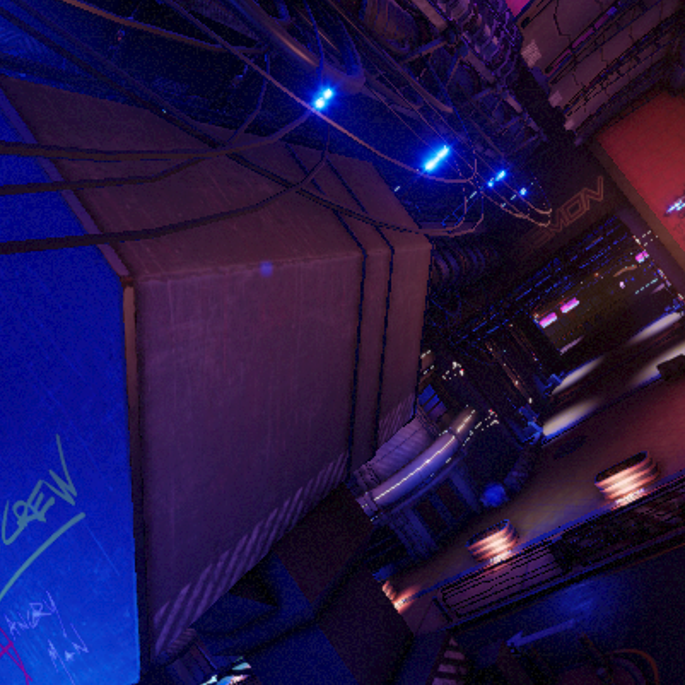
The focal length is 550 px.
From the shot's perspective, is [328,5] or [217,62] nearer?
[328,5]

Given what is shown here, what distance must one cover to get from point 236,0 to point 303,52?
0.70m

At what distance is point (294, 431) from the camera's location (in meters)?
9.26

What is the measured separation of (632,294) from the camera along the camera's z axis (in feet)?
229

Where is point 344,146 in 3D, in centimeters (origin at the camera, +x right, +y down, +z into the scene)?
(17, -1130, 3219)

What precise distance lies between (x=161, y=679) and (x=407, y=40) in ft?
120

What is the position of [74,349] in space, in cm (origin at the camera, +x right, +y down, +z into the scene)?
(-284, 9, 594)

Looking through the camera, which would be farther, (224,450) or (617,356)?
(617,356)

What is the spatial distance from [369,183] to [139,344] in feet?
29.5

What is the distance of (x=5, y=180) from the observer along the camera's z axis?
5874 mm

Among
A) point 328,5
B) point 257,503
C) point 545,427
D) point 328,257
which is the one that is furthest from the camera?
point 545,427

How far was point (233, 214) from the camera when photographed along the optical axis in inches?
100

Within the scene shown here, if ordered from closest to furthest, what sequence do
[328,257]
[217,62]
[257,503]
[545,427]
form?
[257,503] < [328,257] < [217,62] < [545,427]

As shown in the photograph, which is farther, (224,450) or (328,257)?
(328,257)

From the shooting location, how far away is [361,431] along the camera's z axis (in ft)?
39.5

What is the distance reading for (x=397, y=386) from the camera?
541 inches

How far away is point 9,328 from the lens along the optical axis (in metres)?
6.36

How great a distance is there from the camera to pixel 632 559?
639 inches

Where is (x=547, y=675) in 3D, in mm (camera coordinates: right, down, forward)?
(5186, 8416, 13231)

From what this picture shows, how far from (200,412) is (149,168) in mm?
3129

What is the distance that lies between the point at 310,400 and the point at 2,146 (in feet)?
26.9

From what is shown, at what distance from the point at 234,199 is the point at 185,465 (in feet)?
12.7

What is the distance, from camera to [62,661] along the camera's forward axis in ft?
24.1
